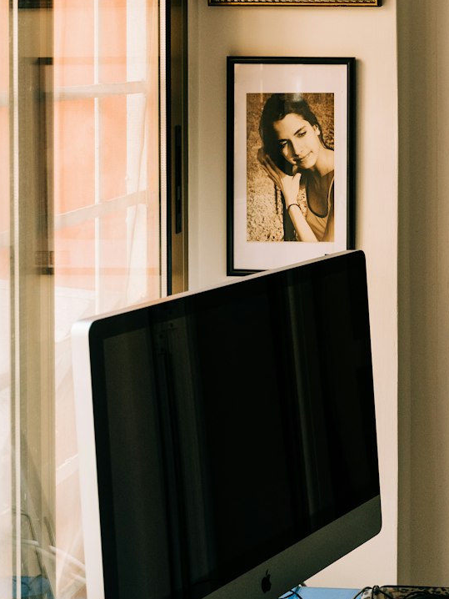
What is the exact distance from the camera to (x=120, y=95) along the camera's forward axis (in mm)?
1989

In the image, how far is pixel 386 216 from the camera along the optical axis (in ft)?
7.36

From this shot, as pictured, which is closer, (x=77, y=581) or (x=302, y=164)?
(x=77, y=581)

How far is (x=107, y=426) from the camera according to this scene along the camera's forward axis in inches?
51.6

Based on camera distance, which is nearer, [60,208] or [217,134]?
[60,208]

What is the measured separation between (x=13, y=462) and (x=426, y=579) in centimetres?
106

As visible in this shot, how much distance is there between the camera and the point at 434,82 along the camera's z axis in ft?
7.47

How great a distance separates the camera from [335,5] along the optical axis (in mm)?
2223

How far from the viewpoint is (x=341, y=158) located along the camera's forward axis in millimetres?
2244

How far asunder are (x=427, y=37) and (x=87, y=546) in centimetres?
133

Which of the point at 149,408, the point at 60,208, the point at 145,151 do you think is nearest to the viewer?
the point at 149,408

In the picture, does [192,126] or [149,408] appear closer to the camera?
[149,408]

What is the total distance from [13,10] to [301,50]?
0.81 m

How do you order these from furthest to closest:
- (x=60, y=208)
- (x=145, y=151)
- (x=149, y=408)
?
(x=145, y=151)
(x=60, y=208)
(x=149, y=408)

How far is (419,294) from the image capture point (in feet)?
7.56

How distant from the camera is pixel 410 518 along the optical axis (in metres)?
2.33

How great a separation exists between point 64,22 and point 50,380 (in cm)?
49

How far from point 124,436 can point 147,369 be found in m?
0.09

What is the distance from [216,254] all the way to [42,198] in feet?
2.36

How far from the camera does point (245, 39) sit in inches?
89.3

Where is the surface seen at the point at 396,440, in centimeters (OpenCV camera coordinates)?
(31, 26, 226)

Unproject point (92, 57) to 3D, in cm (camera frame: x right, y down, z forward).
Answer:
(-19, -35, 185)

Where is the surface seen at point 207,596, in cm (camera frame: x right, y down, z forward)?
(-2, 35, 148)
